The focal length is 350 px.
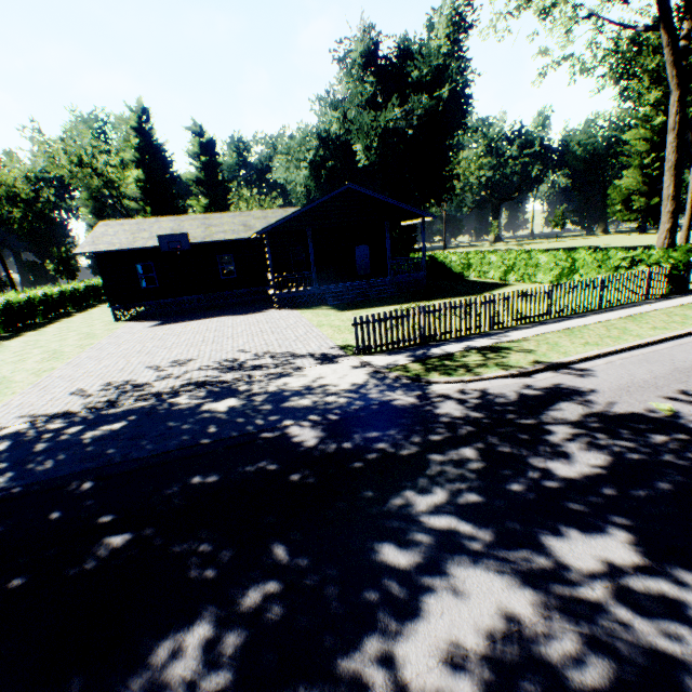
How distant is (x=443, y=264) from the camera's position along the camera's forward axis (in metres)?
29.2

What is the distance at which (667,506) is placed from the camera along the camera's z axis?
4164 millimetres

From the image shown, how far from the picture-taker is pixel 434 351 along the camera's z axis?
10.2 metres

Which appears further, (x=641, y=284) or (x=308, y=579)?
(x=641, y=284)

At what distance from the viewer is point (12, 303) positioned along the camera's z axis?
23.9 m

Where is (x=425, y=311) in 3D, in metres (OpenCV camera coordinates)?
(2.55, -1.09, 11.09)

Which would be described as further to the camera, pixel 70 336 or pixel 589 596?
pixel 70 336

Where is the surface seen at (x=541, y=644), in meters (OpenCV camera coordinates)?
(1.65, 2.53, 2.93)

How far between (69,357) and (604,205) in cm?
9492

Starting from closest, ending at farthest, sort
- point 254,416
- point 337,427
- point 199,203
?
1. point 337,427
2. point 254,416
3. point 199,203

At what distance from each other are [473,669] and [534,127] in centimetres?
8811

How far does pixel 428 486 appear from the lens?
16.1 feet

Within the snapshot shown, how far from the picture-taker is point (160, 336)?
1681cm

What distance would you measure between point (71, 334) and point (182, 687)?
888 inches

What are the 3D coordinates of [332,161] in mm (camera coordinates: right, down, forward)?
(-1445, -19714, 37000)

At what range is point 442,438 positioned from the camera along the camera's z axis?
601 centimetres

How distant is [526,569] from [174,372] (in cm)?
1070

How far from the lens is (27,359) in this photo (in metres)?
15.0

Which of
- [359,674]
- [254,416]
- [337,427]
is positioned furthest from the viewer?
[254,416]

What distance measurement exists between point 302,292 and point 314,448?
52.3 feet

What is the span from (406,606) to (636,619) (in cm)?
200

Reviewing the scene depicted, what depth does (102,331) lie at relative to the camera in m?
19.9

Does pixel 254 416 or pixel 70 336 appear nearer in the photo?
pixel 254 416
